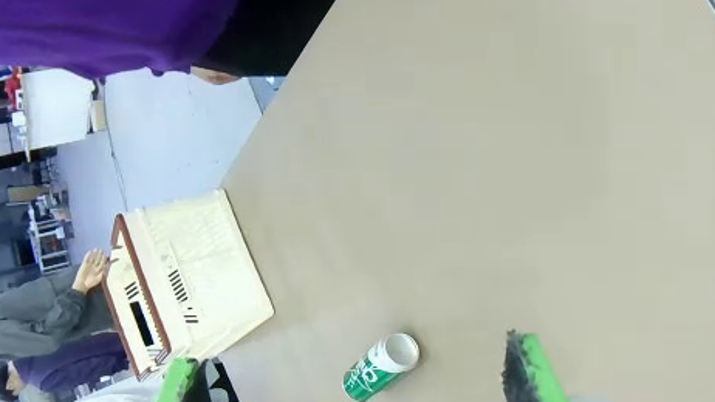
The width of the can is 5 cm.
